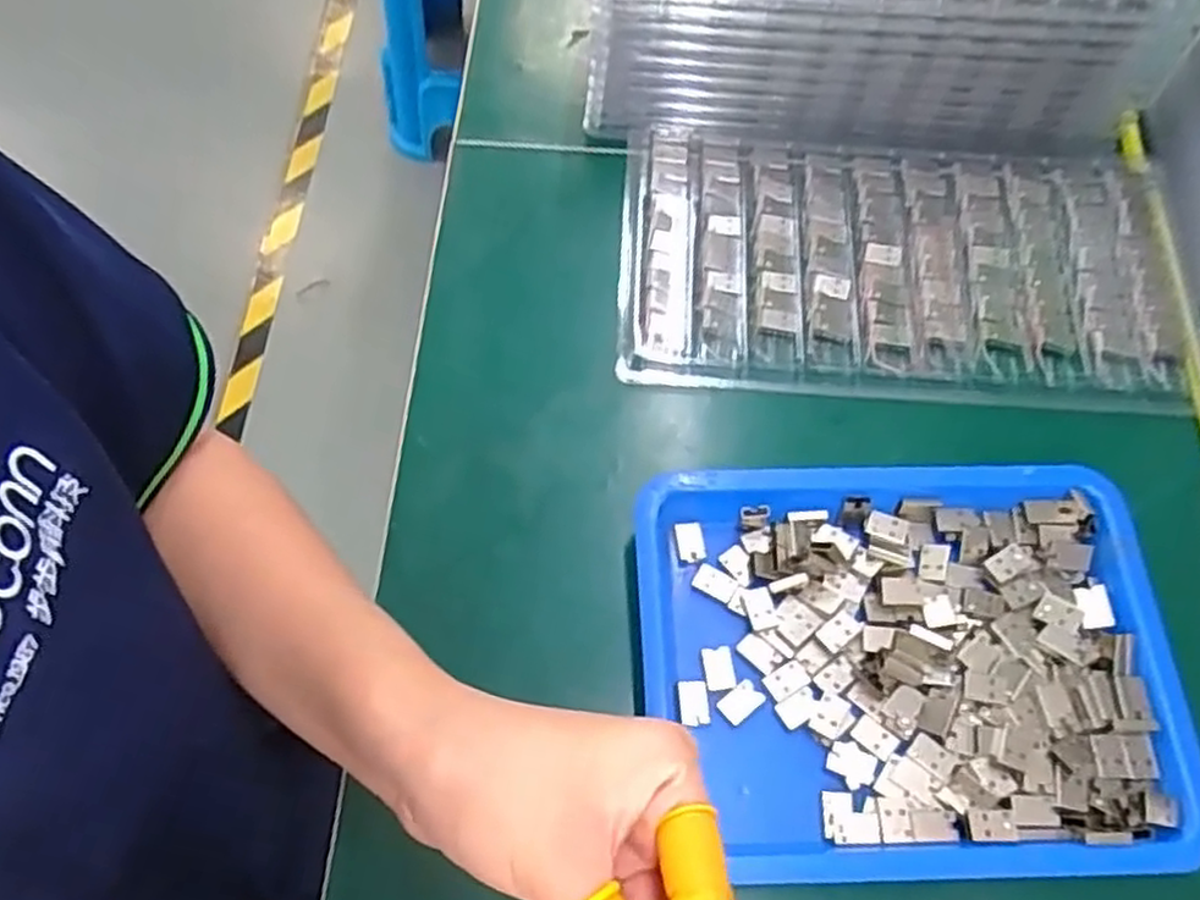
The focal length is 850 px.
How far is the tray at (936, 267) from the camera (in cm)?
44.6
